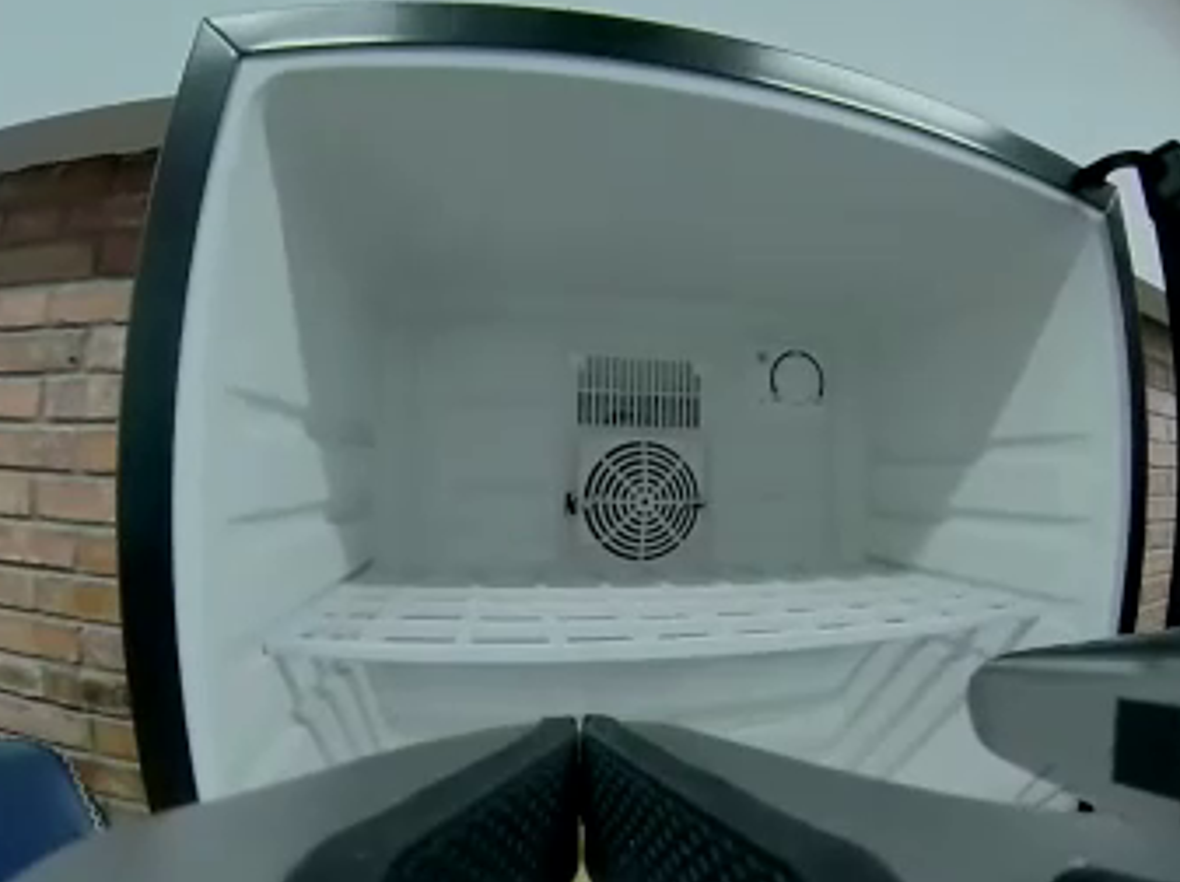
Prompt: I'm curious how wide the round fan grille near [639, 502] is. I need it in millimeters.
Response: 81

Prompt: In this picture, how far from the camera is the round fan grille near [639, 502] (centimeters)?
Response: 36.0

